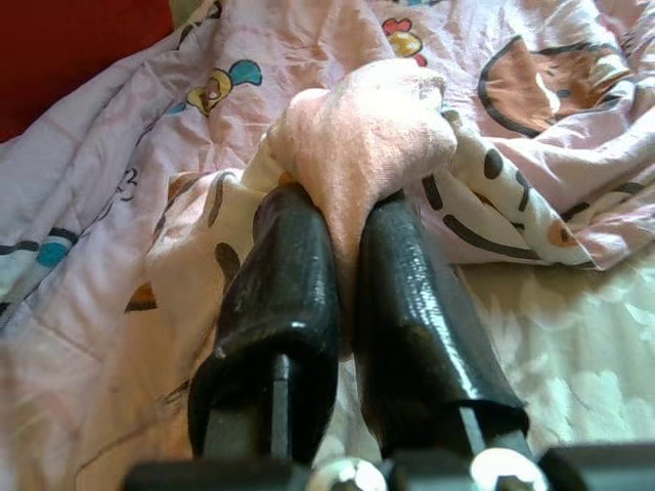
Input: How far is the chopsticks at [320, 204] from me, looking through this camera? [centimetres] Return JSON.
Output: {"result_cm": null}
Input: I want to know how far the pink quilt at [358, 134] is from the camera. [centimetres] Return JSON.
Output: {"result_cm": 7.1}
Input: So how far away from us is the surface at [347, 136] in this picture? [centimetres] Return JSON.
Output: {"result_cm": 7.1}
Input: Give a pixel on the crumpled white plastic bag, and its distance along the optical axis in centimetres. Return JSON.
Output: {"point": null, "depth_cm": null}
